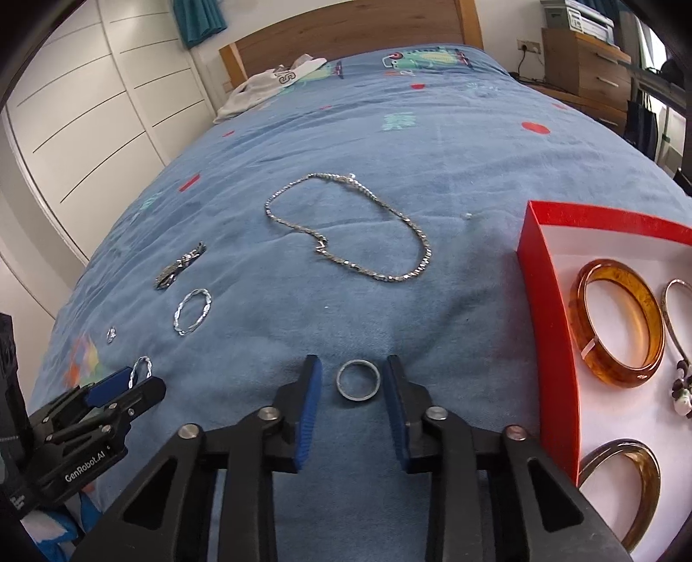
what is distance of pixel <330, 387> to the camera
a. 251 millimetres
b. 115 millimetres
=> b.
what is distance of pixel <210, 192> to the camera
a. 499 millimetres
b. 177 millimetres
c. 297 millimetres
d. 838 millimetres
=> c.
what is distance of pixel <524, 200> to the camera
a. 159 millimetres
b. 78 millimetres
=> a.
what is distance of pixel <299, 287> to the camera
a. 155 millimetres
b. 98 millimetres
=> a.
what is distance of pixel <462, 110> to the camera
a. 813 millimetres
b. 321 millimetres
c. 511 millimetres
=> b.
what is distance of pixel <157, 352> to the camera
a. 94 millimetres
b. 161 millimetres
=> b.
